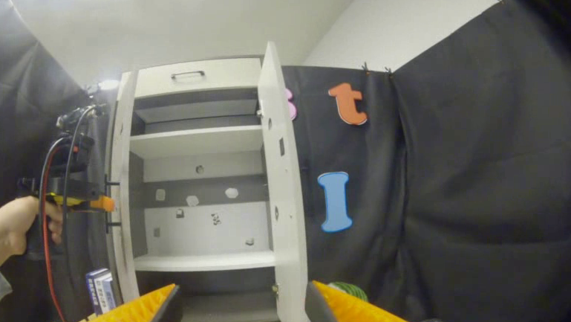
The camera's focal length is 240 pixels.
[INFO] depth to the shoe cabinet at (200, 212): 92.7 cm.
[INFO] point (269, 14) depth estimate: 186.8 cm.
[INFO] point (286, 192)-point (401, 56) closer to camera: Point (286, 192).
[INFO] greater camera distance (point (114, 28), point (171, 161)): Point (114, 28).
